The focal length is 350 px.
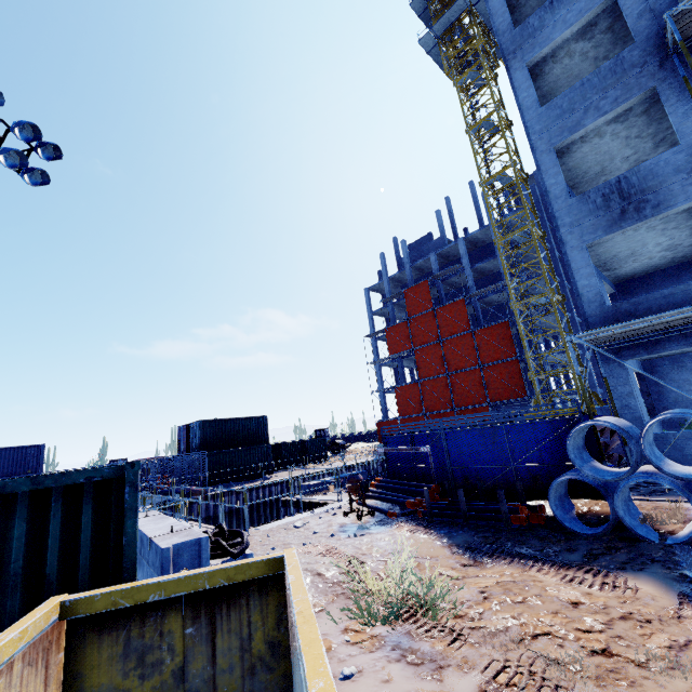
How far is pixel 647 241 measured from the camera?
13109mm

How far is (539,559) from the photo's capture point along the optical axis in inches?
258

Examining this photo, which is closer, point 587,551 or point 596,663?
point 596,663

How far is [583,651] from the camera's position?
3.86 metres

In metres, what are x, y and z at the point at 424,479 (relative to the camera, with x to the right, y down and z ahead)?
(2.78, 4.73, 12.26)

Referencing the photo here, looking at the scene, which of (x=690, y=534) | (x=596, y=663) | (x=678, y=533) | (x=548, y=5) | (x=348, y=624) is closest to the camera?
(x=596, y=663)

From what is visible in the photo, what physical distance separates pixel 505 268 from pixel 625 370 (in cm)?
1557

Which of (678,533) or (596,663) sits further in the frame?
(678,533)

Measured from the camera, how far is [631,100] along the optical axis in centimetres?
1105

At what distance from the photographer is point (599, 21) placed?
12.9 meters

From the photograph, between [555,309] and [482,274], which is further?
[482,274]

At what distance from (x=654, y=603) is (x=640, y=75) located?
47.6 ft

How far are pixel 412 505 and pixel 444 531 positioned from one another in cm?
195

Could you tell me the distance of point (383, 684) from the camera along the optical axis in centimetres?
381

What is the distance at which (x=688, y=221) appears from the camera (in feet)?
39.1

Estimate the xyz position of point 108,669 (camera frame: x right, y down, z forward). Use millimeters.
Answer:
(-1799, 2455, 2623)

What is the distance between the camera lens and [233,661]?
9.20ft

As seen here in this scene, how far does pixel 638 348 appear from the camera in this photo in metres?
10.4

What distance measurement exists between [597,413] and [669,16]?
1744 centimetres

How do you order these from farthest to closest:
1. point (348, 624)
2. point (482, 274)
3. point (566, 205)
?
point (482, 274), point (566, 205), point (348, 624)

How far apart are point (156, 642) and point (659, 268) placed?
71.3ft

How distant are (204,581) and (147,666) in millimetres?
702

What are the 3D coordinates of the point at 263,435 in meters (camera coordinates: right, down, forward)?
(-7.46, 8.05, 31.22)
